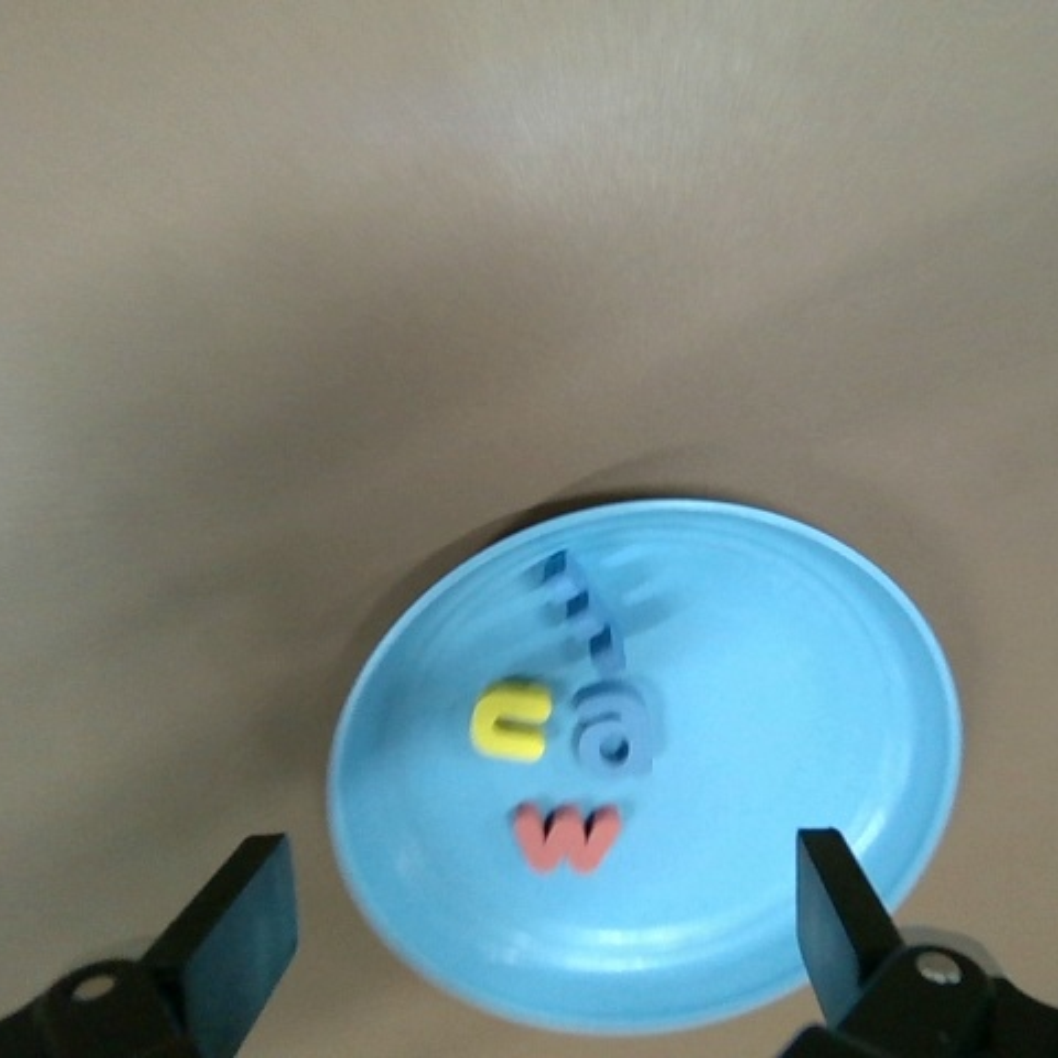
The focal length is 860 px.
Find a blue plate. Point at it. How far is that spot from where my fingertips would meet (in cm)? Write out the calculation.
Where the fingertips would meet: pixel (548, 843), depth ≈ 16.4 cm
Blue plate: pixel (787, 677), depth ≈ 27.8 cm
Forward = object depth - fingertip depth = 27.8 - 16.4 = 11.4 cm
Right of the fingertips ≈ 7.0 cm
Down from the fingertips ≈ -1.2 cm
Distance = sqrt(forward^2 + right^2 + down^2) = sqrt(11.4^2 + 7.0^2 + (-1.2)^2) = 13.4 cm
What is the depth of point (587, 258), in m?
0.23
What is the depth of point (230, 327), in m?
0.23
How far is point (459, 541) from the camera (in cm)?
25.5
